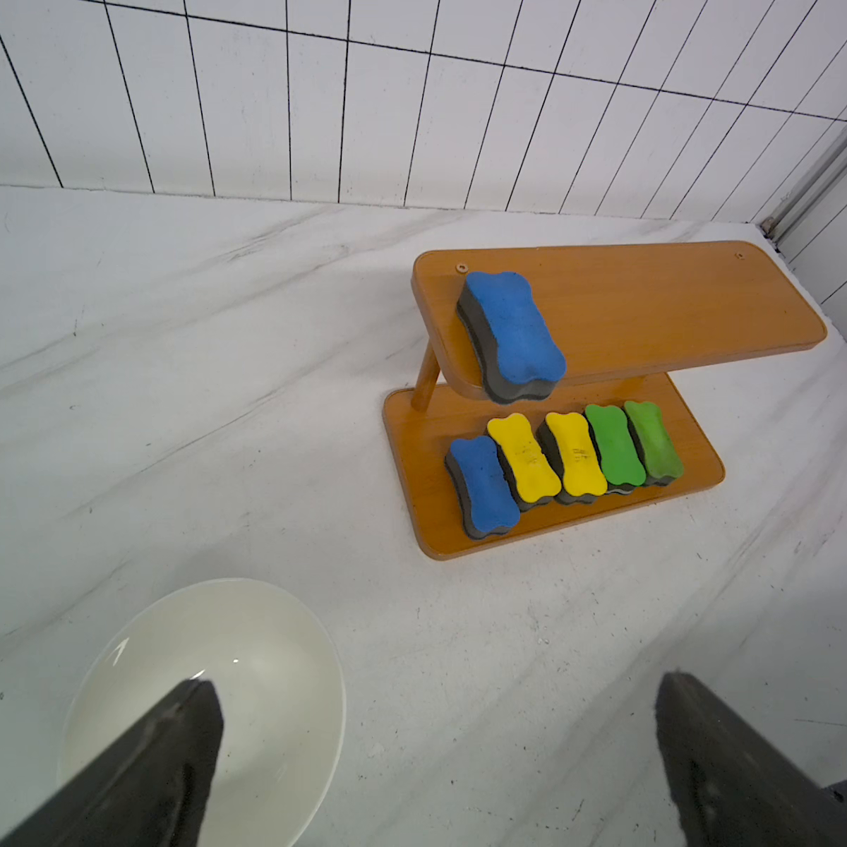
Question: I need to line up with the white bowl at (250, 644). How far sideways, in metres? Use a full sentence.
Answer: Measured sideways from the fingers, the position of the white bowl at (250, 644) is 0.097 metres left.

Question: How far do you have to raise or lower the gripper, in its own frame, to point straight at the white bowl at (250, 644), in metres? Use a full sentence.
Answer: The TCP, moving up or down in the end effector's frame to center on the white bowl at (250, 644), needs to go 0.134 metres down.

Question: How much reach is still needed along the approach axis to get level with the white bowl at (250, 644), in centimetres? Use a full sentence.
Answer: The approach depth from the fingertips to the white bowl at (250, 644) is about 12.3 centimetres.

